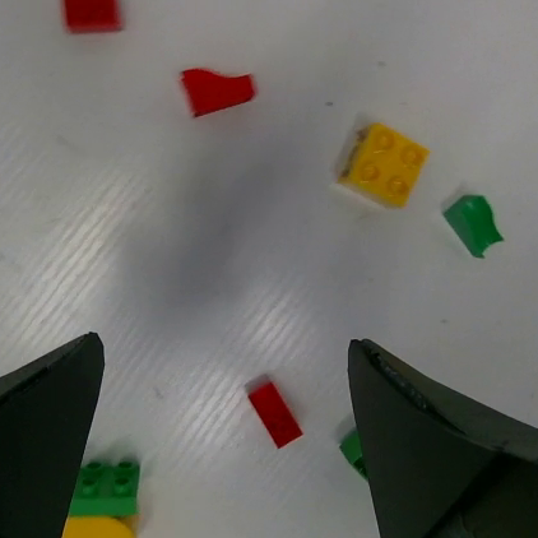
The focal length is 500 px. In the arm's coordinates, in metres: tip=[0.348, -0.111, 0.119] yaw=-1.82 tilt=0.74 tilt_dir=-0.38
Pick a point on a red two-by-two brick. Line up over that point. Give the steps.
Red two-by-two brick: at (278, 420)
Where the gripper would land: (210, 290)
Gap right in the picture: about 0.036 m
Gap up in the picture: about -0.068 m
Picture right, in the arm's axes = (cos(yaw), sin(yaw)) = (cos(-1.82), sin(-1.82)) = (-0.247, -0.969)
Picture up, in the arm's axes = (-sin(yaw), cos(yaw)) = (0.969, -0.247)
Move = gap right * picture right + gap up * picture up = 0.036 * (-0.247, -0.969) + (-0.068) * (0.969, -0.247) = (-0.075, -0.018) m
New position = tip + move = (0.348, -0.111) + (-0.075, -0.018) = (0.273, -0.129) m
Distance to move = sqrt((-0.075)^2 + (-0.018)^2) = 0.077 m
Lined up before the move (within 0.02 m)? 0.077 >= 0.02, so no
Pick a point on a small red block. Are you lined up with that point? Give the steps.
Small red block: at (91, 8)
Where the gripper would land: (210, 290)
Gap right in the picture: about -0.053 m
Gap up in the picture: about 0.130 m
Picture right, in the arm's axes = (cos(yaw), sin(yaw)) = (cos(-1.82), sin(-1.82)) = (-0.247, -0.969)
Picture up, in the arm's axes = (-sin(yaw), cos(yaw)) = (0.969, -0.247)
Move = gap right * picture right + gap up * picture up = -0.053 * (-0.247, -0.969) + 0.130 * (0.969, -0.247) = (0.139, 0.019) m
New position = tip + move = (0.348, -0.111) + (0.139, 0.019) = (0.487, -0.092) m
Distance to move = sqrt(0.139^2 + 0.019^2) = 0.140 m
Lined up (within 0.02 m)? 0.140 >= 0.02, so no
